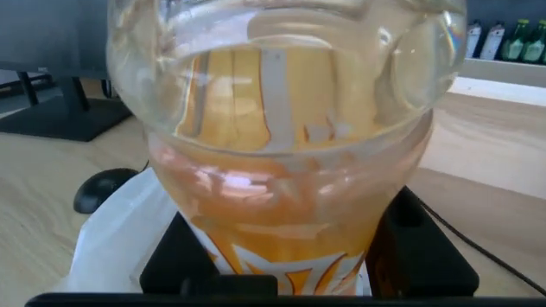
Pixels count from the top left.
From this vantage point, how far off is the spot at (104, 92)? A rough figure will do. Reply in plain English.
The depth is 73 centimetres.
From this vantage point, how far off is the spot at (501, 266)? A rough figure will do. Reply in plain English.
The depth is 33 centimetres.
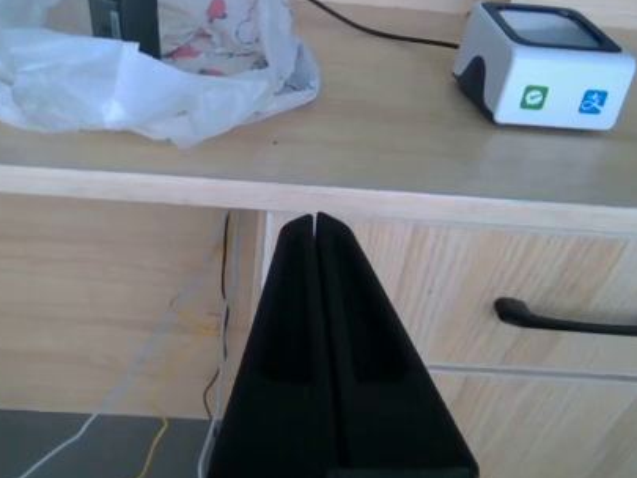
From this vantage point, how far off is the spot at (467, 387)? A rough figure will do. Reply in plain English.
The depth is 40 centimetres.
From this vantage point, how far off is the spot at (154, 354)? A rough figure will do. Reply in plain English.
The depth is 107 centimetres.
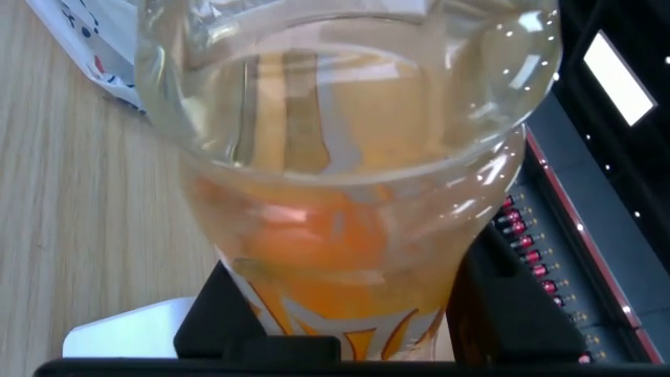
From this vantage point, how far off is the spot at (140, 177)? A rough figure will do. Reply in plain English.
The depth is 23 centimetres.
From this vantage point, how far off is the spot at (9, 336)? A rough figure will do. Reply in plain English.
The depth is 14 centimetres.
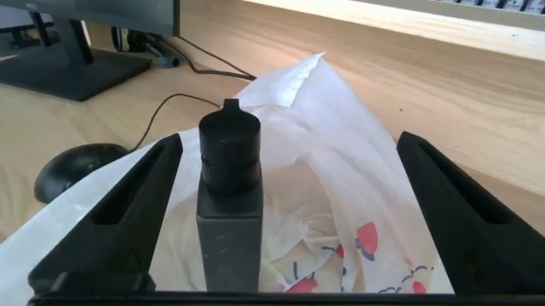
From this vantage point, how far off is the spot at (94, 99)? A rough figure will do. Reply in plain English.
The depth is 49 centimetres.
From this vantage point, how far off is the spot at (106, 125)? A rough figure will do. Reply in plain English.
The depth is 43 centimetres.
